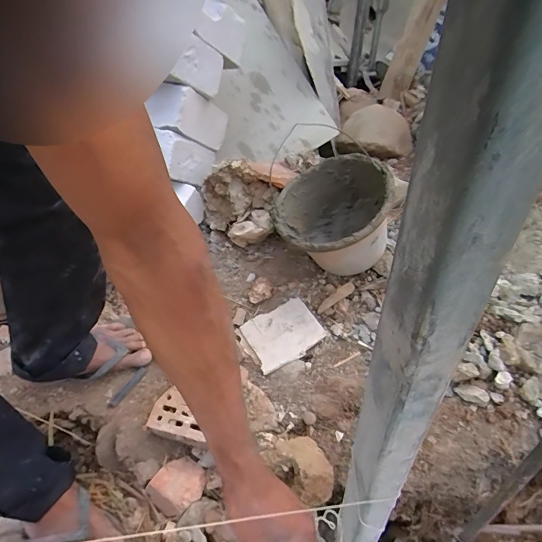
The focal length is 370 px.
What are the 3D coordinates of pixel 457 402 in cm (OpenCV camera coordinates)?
(31.7, 22.3, 63.0)

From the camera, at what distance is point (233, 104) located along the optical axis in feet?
3.497

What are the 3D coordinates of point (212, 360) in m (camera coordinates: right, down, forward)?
(-0.052, 0.080, 0.333)

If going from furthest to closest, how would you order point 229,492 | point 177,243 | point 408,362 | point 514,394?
point 514,394 → point 229,492 → point 177,243 → point 408,362

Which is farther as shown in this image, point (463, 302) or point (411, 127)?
point (411, 127)

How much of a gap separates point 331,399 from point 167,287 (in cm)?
47.1

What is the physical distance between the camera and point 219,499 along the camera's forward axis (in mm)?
615

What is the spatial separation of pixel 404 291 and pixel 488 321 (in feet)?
2.123

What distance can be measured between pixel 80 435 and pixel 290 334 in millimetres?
440

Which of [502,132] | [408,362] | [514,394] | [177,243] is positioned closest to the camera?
[502,132]

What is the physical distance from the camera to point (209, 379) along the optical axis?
0.338 meters

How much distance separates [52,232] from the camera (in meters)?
0.452

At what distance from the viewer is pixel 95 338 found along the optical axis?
2.379 feet

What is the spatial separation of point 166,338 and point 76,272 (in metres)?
0.279

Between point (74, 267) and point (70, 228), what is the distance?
0.075 m

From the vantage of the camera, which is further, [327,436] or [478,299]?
[327,436]

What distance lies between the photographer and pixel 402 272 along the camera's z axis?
139mm

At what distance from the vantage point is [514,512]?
2.363 ft

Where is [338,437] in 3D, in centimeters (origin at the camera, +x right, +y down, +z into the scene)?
(11.4, 28.2, 63.0)

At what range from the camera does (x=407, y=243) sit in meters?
0.134

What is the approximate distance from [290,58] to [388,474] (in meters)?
1.111

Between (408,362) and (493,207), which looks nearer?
(493,207)

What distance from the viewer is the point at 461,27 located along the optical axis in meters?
0.077
